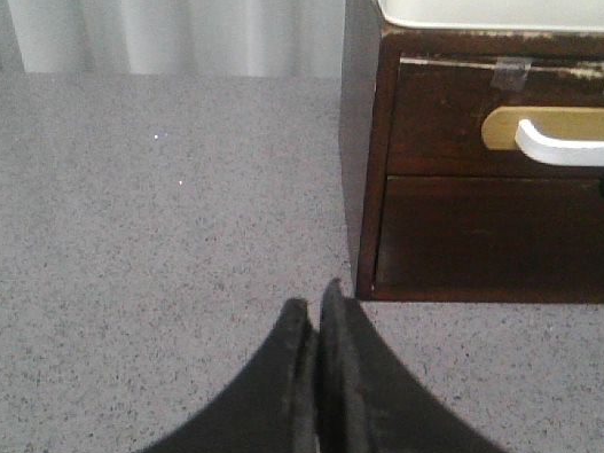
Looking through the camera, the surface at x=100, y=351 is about 0.394 m away.
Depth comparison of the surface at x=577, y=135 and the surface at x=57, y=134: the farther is the surface at x=57, y=134.
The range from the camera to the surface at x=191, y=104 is 0.705 m.
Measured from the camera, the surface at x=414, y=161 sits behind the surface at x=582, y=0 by 0.055 m.
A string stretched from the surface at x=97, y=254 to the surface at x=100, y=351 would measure 0.106 m.
